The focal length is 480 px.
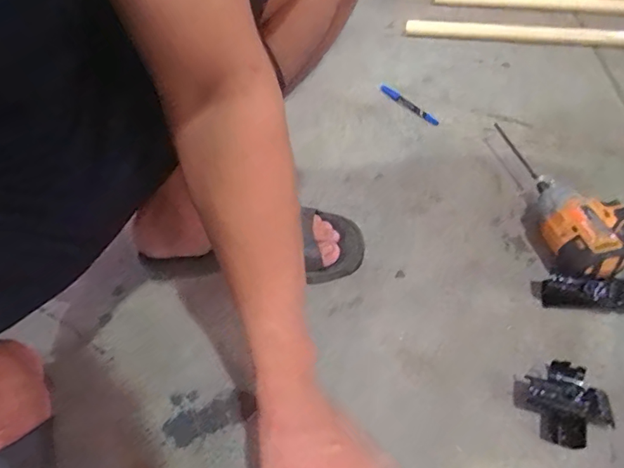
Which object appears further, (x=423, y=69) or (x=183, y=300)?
(x=423, y=69)

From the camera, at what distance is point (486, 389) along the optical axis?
492 mm

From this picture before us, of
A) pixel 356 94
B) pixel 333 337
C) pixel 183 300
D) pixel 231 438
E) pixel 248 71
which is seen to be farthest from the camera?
pixel 356 94

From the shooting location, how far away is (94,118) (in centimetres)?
35.9

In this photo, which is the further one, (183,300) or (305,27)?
(183,300)

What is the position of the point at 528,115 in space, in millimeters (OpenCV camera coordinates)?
(358, -197, 799)

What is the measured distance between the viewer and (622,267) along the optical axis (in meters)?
0.551

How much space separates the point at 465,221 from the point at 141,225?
1.364 feet

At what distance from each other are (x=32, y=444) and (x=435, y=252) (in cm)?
47.2

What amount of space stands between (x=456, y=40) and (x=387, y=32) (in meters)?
0.172

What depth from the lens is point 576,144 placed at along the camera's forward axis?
0.727 meters

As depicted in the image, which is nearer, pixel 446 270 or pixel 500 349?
pixel 500 349

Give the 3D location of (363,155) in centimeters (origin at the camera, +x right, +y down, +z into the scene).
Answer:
(8.0, -12.4, 75.8)

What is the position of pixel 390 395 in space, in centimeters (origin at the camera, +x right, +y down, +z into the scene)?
(8.0, 16.3, 48.8)

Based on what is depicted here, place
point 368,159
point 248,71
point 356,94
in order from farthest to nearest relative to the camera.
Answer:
1. point 356,94
2. point 368,159
3. point 248,71

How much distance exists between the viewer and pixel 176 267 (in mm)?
599

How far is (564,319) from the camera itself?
53.5 centimetres

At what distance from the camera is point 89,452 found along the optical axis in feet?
1.534

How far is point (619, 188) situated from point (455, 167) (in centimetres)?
21.8

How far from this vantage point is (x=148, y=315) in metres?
0.581

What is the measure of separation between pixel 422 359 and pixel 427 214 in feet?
0.718

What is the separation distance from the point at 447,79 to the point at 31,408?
795 millimetres

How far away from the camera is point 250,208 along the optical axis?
1.195ft
